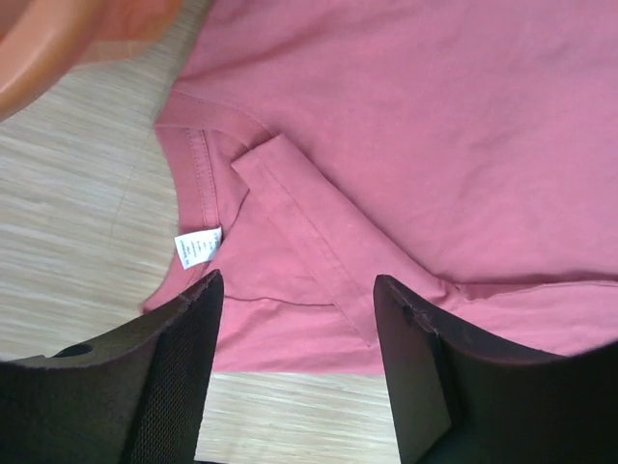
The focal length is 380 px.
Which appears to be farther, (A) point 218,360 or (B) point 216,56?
(A) point 218,360

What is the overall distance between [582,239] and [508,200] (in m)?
0.095

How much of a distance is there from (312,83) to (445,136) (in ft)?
0.350

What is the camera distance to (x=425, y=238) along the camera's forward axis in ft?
1.034

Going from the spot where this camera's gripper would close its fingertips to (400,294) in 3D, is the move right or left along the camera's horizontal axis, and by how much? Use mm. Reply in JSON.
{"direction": "right", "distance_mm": 32}

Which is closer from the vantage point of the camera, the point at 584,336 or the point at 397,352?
the point at 397,352

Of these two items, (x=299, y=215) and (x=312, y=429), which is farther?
(x=312, y=429)

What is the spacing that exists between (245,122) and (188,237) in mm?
93

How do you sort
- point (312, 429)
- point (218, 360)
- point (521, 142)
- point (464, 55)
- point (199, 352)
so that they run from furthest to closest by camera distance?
1. point (312, 429)
2. point (218, 360)
3. point (521, 142)
4. point (464, 55)
5. point (199, 352)

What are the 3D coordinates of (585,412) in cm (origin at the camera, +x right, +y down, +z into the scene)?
(3.3, 2.1, 4.5)

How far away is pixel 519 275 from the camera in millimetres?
346

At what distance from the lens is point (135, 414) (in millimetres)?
72

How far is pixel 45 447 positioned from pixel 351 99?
0.814 ft

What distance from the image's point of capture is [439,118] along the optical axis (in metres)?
0.273

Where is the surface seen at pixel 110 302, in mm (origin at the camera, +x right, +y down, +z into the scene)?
(-157, 53, 296)

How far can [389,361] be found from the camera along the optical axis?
12.6 centimetres

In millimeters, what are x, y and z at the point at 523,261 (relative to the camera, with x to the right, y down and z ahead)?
(193, 25, 339)

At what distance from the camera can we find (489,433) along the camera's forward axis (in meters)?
0.064

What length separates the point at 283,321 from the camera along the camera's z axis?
329 millimetres

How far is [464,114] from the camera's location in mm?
275

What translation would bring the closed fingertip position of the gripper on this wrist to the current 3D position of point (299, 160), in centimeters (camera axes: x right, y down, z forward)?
(-0.4, -7.0, 12.1)

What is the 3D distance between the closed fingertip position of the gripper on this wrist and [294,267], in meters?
0.159

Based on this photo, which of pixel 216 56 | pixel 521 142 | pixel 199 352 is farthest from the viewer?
pixel 521 142

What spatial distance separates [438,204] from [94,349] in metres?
0.275

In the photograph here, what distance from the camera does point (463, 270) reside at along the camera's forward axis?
334mm

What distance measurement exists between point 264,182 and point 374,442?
1.068 feet

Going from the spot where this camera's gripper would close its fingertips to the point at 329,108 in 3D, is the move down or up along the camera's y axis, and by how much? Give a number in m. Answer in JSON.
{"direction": "up", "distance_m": 0.104}
